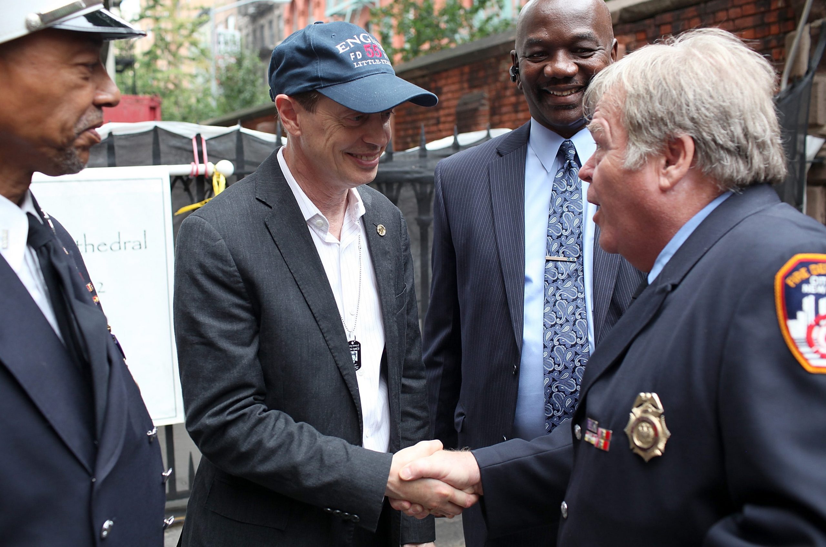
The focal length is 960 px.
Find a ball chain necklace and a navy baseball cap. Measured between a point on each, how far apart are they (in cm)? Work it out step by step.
Ball chain necklace: at (355, 321), depth ~ 136.0 cm
Navy baseball cap: at (340, 68), depth ~ 130.3 cm
Gap across the image ~ 34.5 cm
Depth gap = 136.0 - 130.3 = 5.7 cm
Straight-line distance = sqrt(gap across the image**2 + depth gap**2) = sqrt(34.5**2 + 5.7**2) = 35.0 cm
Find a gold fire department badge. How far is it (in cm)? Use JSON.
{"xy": [647, 426], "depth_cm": 100.0}
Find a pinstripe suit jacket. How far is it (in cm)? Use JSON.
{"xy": [490, 292], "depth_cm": 142.2}
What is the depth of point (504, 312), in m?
1.41
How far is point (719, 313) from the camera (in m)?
0.97
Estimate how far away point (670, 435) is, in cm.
98.5
